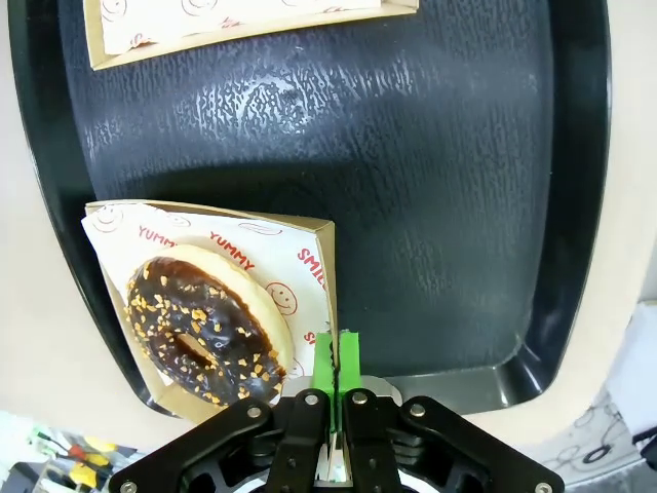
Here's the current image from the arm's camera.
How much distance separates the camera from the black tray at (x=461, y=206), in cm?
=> 17.7 centimeters
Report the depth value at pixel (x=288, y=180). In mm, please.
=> 176 millimeters
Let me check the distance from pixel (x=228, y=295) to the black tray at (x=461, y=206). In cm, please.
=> 11.9 centimeters
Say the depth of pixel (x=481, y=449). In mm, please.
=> 77 millimeters
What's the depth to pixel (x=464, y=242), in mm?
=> 186 millimeters
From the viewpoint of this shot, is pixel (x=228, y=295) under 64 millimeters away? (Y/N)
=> N
